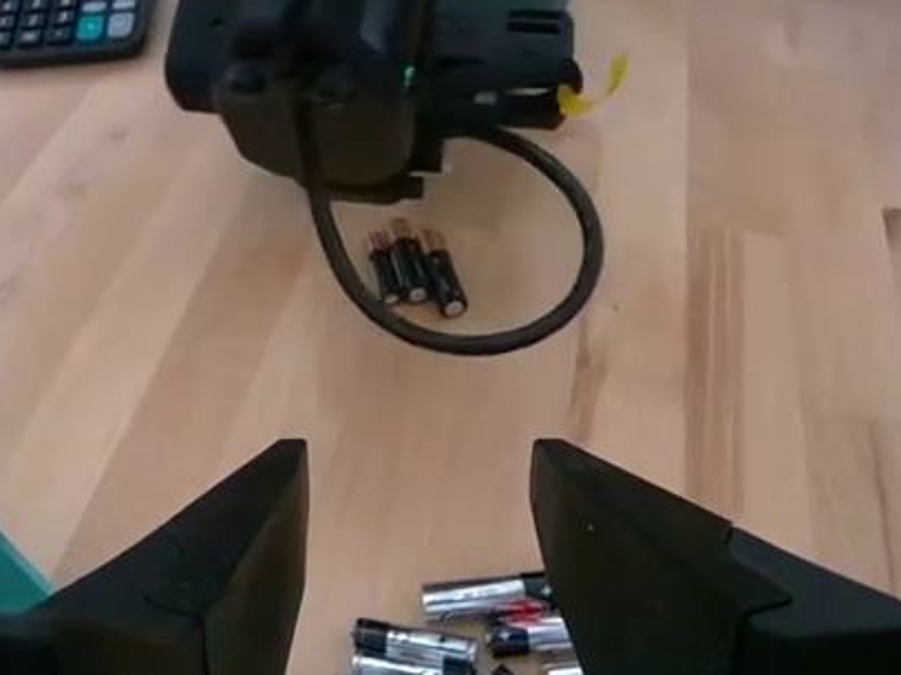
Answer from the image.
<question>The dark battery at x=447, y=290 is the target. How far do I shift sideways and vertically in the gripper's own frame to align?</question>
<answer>3.4 centimeters right and 3.3 centimeters down</answer>
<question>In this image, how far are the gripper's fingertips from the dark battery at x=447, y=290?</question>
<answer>23.6 centimeters</answer>
